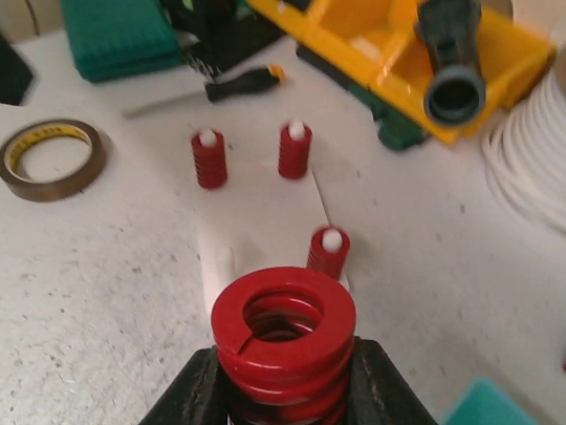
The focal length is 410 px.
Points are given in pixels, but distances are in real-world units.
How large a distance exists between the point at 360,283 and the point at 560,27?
1.231ft

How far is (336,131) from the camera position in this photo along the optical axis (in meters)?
0.469

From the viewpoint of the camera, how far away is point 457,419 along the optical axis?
260 mm

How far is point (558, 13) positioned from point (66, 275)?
1.869 ft

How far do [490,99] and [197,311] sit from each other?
1.150 feet

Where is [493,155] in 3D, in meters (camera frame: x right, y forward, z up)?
(0.216, 0.421, 0.058)

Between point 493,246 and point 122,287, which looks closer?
point 122,287

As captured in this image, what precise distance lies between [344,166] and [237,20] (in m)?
0.281

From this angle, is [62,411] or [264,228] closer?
[62,411]

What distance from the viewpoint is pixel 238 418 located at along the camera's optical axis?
8.7cm

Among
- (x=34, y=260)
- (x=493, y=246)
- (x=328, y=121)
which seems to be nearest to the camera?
(x=34, y=260)

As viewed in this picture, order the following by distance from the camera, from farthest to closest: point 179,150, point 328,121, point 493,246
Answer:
point 328,121
point 179,150
point 493,246

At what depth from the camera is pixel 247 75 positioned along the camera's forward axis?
1.579 ft

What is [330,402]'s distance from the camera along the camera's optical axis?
8.5 cm

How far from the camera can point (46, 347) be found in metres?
0.302

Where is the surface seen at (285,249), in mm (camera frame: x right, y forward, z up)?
(2, 368, -33)

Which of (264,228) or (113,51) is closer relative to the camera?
(264,228)

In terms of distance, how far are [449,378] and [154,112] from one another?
0.398 metres

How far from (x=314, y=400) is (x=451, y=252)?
33.5 centimetres

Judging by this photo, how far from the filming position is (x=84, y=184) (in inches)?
15.41

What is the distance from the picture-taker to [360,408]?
0.077 metres

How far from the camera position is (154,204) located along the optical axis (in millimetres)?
390

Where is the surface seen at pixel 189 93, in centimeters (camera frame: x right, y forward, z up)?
(-11.3, 49.0, 14.2)
